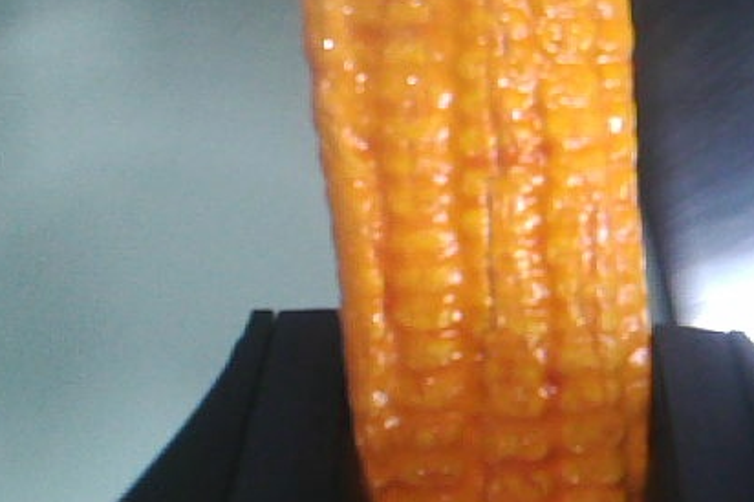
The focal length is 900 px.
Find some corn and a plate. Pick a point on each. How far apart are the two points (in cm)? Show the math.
Corn: at (487, 207), depth ≈ 9.2 cm
Plate: at (85, 246), depth ≈ 18.2 cm
Difference in the image plane ≈ 8.3 cm
Depth difference = 18.2 − 9.2 = 9.0 cm
Total distance = √(difference in the image plane² + depth difference²) = √(8.3² + 9.0²) = 12.2 cm
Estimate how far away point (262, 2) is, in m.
0.187
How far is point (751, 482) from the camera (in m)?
0.088
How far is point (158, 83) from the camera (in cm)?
18.4
